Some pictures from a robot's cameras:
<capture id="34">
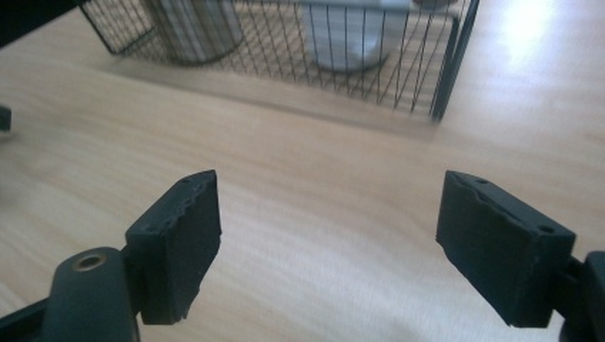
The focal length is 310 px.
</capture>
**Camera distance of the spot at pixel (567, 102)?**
0.220 m

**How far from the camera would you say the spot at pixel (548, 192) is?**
0.178 m

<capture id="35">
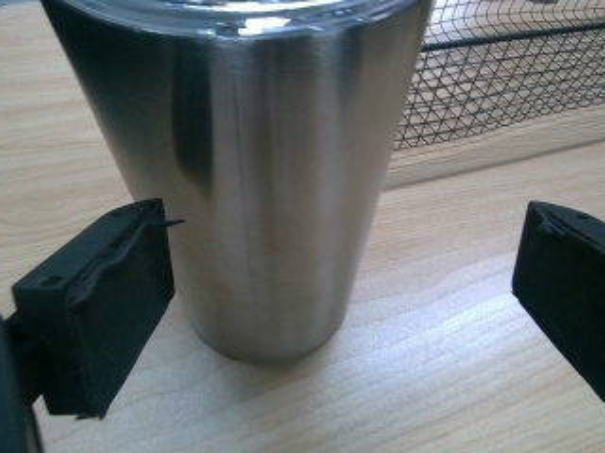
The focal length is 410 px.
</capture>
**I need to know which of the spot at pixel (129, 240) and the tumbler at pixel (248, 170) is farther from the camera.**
the tumbler at pixel (248, 170)

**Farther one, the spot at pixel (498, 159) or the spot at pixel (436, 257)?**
the spot at pixel (498, 159)

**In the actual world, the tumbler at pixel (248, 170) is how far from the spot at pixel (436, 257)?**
0.162 m

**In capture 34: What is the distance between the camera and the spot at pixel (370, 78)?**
0.271 m

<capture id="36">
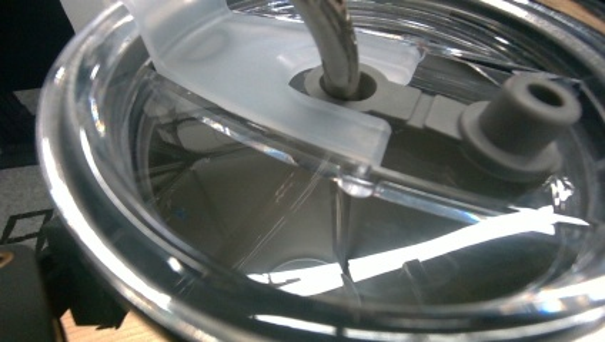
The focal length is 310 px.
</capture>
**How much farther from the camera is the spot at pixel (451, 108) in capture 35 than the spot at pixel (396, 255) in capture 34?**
0.144 m

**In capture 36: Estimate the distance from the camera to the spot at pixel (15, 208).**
0.999 m

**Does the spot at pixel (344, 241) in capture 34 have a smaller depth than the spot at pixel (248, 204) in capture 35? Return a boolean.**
false

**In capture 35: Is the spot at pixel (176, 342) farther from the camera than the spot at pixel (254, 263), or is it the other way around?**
the spot at pixel (176, 342)

